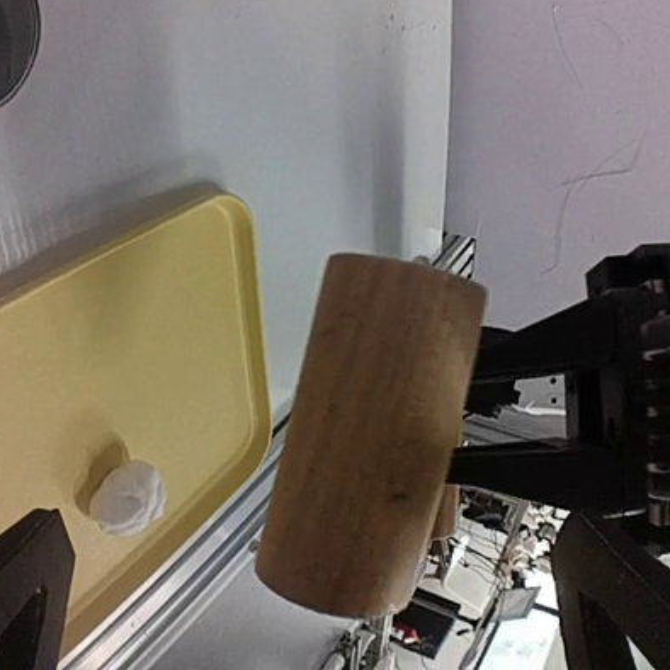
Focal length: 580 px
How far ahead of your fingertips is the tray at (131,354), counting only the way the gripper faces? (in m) 0.183 m.
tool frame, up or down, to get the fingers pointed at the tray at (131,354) Down.
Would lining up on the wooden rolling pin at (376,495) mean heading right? Yes.
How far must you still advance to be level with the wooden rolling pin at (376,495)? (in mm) 33 mm.
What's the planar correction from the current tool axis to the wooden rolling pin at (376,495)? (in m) Right 0.014 m / down 0.026 m.
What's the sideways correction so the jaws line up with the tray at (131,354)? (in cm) Left 10.2 cm.
